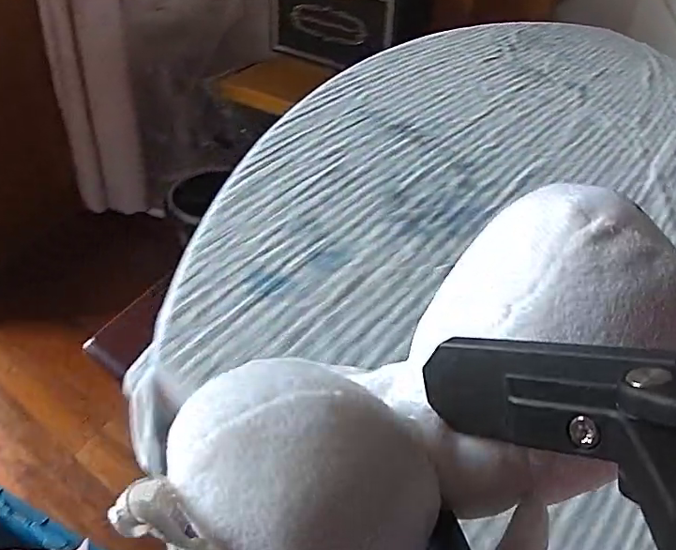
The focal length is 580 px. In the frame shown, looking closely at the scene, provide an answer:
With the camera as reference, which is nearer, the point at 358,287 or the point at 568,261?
the point at 568,261

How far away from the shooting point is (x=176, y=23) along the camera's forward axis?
1192 mm

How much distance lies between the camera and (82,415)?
110.9 centimetres

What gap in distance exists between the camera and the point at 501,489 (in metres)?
0.10

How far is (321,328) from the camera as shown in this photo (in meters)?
0.32

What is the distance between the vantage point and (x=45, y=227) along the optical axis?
1497 millimetres

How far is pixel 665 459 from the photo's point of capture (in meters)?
0.06

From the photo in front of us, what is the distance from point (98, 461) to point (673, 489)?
3.791 ft

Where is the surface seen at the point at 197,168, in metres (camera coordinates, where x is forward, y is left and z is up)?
(1.495, 0.370, 0.292)

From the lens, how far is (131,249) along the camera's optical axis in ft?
4.88

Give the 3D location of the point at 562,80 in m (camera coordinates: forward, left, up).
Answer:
(0.608, -0.256, 0.234)

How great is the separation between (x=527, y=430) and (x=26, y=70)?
1.50 m

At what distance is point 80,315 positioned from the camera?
131.1cm

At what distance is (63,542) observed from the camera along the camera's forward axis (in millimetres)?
620

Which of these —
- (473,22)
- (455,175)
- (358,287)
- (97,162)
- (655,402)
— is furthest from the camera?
(97,162)

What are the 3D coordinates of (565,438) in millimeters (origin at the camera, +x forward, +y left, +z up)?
(85, -37, -25)

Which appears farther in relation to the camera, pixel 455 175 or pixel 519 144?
pixel 519 144

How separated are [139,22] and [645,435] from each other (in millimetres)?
1372

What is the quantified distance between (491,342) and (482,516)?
0.03 metres

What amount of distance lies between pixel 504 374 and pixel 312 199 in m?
0.32

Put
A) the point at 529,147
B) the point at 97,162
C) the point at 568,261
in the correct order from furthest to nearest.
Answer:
the point at 97,162 > the point at 529,147 > the point at 568,261

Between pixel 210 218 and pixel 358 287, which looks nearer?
pixel 358 287
